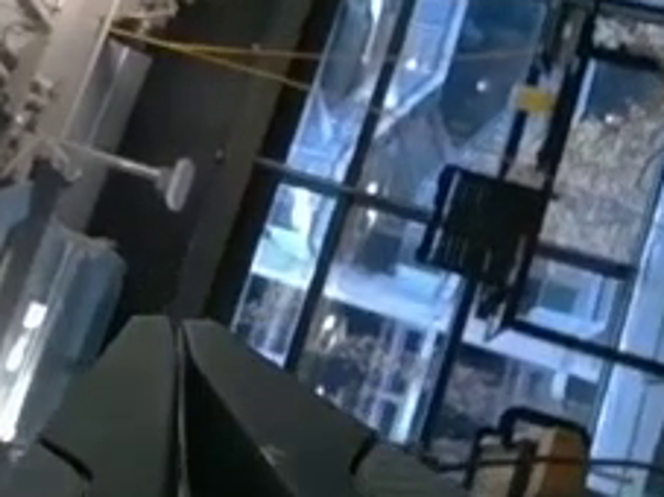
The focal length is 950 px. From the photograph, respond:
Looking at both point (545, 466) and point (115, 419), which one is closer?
point (115, 419)

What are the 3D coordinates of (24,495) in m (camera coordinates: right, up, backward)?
(-0.021, -0.017, -0.063)

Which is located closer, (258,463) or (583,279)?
(258,463)

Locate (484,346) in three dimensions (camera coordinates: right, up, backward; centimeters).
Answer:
(68.3, -45.8, -483.5)

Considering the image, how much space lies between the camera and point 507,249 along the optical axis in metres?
4.810

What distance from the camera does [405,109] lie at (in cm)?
501.9

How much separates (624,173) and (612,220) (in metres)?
0.226

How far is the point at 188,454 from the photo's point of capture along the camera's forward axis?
0.094 meters

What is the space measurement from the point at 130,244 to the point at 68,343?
67.1 centimetres

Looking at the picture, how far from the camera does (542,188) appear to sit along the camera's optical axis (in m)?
4.854

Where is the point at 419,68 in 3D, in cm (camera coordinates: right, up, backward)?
(42.0, 91.9, -503.4)

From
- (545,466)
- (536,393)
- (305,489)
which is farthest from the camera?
(536,393)

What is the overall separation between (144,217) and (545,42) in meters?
2.205

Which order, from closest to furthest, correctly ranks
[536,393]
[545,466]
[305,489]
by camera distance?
[305,489]
[545,466]
[536,393]

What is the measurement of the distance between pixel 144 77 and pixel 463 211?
1.859 metres

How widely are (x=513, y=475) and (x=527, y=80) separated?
10.536 ft

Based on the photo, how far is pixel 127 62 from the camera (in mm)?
5114

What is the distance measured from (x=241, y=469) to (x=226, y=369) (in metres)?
0.012

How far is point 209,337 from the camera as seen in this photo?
99 millimetres

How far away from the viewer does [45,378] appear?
4641 millimetres

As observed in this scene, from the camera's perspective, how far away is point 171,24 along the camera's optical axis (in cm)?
525.6

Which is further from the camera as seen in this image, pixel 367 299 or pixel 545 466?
pixel 367 299

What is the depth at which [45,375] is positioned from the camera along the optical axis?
15.243 feet
